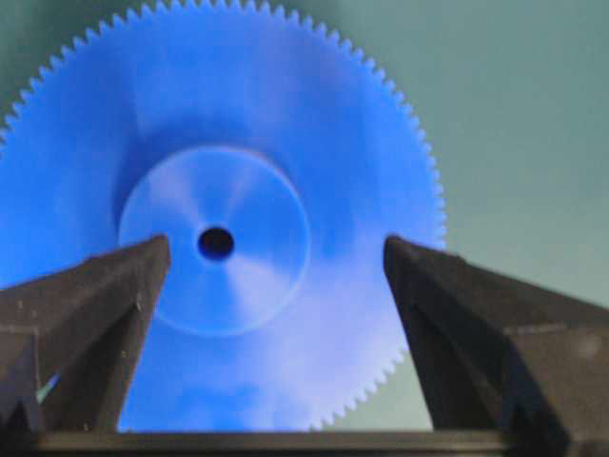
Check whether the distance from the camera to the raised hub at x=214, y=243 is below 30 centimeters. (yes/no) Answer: Yes
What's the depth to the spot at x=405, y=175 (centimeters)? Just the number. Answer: 19.1
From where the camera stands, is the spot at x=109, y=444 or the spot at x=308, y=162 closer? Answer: spot at x=109, y=444
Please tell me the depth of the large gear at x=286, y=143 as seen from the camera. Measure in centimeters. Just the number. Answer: 18.6
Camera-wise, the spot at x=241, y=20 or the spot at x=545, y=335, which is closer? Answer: spot at x=545, y=335
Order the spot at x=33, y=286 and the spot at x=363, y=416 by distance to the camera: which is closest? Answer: spot at x=33, y=286
